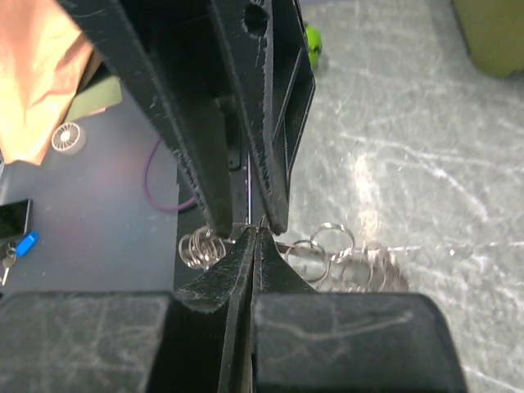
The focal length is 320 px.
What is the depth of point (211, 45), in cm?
14.1
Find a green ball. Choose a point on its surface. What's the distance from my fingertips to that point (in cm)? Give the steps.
Where the fingertips would meet: pixel (256, 234), depth ≈ 14.9 cm
Green ball: pixel (313, 33), depth ≈ 53.5 cm
Forward = object depth − fingertip depth = 53.5 − 14.9 = 38.6 cm
Right of the fingertips ≈ 8.2 cm
Down from the fingertips ≈ -28.9 cm
Straight-line distance = √(forward² + right² + down²) = √(38.6² + 8.2² + (-28.9)²) = 48.9 cm
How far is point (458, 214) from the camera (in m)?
0.465
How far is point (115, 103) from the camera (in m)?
0.642
